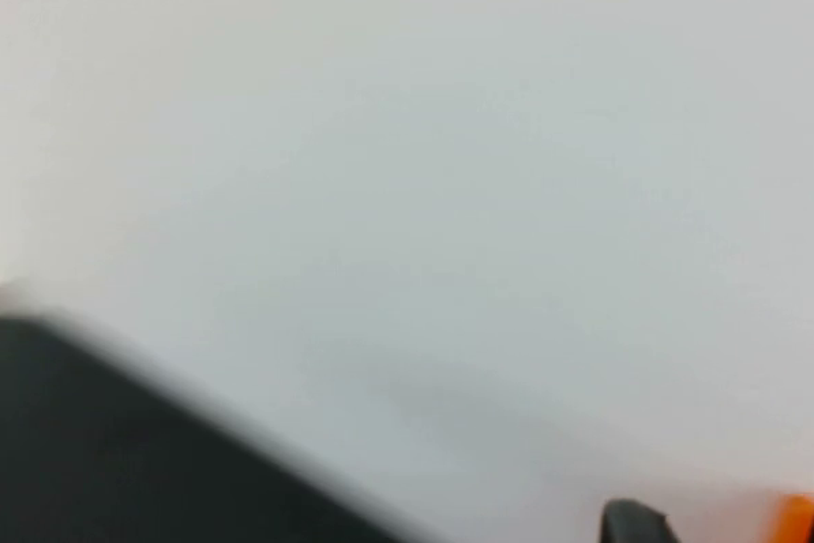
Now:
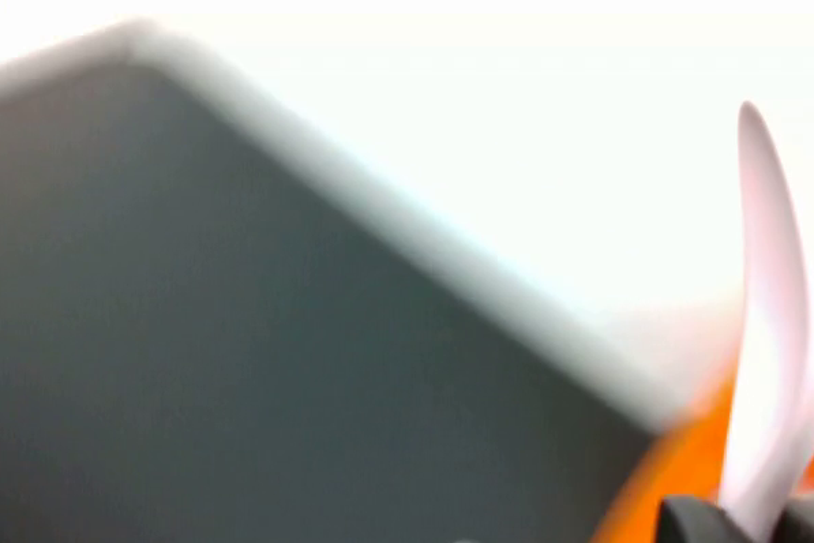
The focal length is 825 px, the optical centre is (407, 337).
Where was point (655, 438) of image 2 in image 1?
out of view
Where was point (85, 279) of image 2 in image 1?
out of view
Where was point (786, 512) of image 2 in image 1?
on the gripper
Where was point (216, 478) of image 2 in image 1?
out of view
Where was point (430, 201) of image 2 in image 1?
[316, 465]
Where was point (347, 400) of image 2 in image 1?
out of view
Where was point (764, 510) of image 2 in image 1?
moved
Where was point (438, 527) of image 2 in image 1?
out of view
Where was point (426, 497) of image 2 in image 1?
out of view
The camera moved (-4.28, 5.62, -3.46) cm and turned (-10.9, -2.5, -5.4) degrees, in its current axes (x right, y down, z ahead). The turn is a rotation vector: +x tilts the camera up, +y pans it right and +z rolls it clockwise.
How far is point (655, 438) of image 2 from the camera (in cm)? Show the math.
In image 1: out of view, so can't triangulate
Depth: about 37.5 cm
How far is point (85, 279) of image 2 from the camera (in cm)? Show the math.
In image 1: out of view, so can't triangulate
Depth: about 38.2 cm
